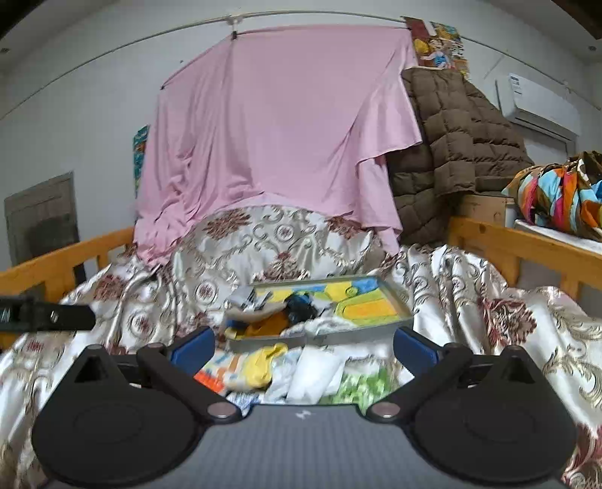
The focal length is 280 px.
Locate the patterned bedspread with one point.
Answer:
(263, 241)

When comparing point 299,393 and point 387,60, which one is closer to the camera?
point 299,393

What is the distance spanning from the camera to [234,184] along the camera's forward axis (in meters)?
1.17

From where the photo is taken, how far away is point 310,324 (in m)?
0.47

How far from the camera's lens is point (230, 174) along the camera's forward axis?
1.17 meters

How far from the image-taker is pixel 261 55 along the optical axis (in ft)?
3.49

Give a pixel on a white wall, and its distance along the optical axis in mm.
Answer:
(94, 113), 1081 mm

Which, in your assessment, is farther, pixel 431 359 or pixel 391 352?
pixel 391 352

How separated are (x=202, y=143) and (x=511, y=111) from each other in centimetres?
167.1

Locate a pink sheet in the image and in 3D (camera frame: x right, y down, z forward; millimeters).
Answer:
(271, 132), at (-145, -568, 1121)

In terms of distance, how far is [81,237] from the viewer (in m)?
1.25

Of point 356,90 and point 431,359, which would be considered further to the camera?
point 356,90

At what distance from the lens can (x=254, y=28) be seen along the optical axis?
1035mm

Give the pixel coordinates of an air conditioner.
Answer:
(538, 105)

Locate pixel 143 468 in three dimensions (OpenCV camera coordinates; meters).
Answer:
(-0.028, 0.036, 0.033)

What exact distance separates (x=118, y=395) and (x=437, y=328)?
0.50 metres

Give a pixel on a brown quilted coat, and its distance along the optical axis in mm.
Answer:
[452,151], 683 mm

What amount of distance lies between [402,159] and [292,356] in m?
0.77

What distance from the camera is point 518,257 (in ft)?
1.65

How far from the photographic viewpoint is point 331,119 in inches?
44.17

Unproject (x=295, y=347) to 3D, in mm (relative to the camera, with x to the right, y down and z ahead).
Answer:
(-17, 155, 493)

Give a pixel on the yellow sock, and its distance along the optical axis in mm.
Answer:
(263, 365), 368 mm

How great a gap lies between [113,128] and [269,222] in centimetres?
114.5
